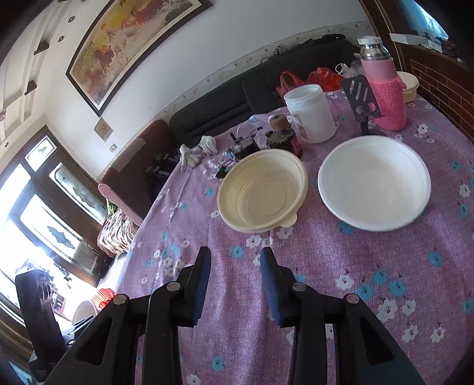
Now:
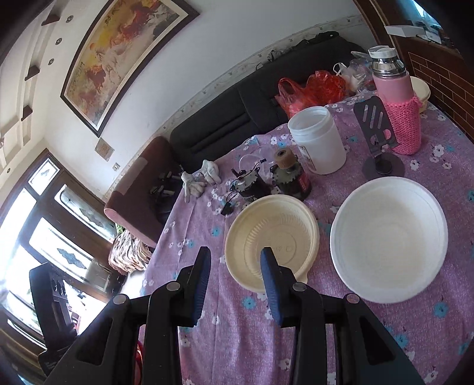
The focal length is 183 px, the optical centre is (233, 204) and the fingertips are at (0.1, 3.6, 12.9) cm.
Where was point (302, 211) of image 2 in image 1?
[292, 162]
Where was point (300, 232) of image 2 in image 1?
[290, 185]
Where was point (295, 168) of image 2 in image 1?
[288, 133]
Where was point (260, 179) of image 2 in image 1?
[255, 144]
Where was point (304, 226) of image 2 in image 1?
[293, 177]
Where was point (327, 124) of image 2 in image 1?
[318, 96]
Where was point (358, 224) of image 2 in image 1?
[344, 173]
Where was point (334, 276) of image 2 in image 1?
[323, 220]
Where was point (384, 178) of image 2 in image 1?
[368, 137]
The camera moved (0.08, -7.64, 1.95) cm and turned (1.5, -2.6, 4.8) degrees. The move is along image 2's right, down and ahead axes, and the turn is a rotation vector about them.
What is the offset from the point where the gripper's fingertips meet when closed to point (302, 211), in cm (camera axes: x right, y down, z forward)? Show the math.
In image 1: (292, 162)
Lens distortion: too large to triangulate
Estimated depth ≈ 24.3 cm
Right of the camera ≈ 9.6 cm
Down from the camera ≈ 1.0 cm
Offset = (right, down, depth) - fingertips = (9.6, 1.0, 24.3) - (0.1, 3.6, 12.9) = (9.5, -2.6, 11.4) cm
Would the fingertips close on that exact spot? no
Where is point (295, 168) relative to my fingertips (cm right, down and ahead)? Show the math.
In image 1: (288, 133)
Lens distortion: too large to triangulate
Estimated depth ≈ 30.1 cm
Right of the camera ≈ 10.7 cm
Down from the camera ≈ -6.2 cm
Offset = (right, down, depth) - fingertips = (10.7, -6.2, 30.1) - (0.1, 3.6, 12.9) = (10.6, -9.8, 17.2) cm
Would the fingertips close on that exact spot? no
